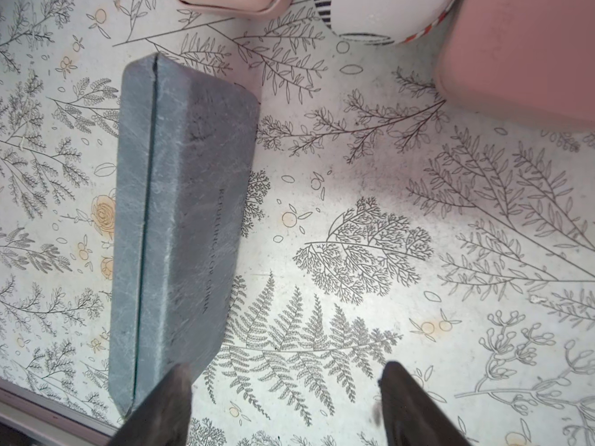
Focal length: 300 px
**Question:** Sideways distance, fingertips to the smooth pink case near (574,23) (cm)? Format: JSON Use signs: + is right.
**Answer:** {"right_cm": 10.8}

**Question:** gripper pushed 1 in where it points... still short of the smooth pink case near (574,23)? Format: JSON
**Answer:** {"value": true}

